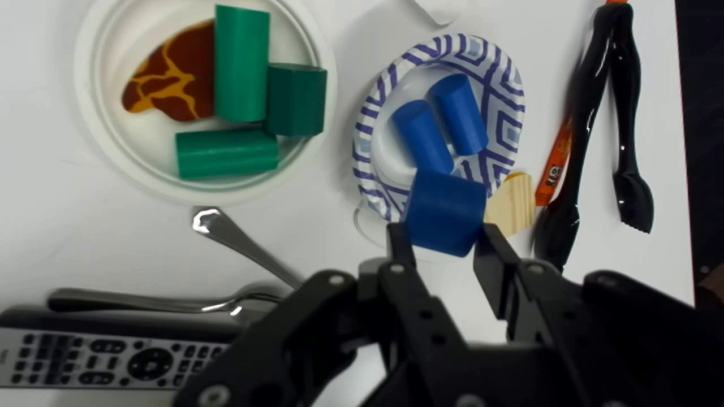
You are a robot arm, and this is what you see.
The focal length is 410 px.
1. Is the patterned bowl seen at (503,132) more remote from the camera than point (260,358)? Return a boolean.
True
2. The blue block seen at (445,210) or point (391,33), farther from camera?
point (391,33)
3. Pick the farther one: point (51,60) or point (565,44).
point (565,44)
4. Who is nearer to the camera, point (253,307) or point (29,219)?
point (29,219)
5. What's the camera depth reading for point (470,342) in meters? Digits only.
0.489
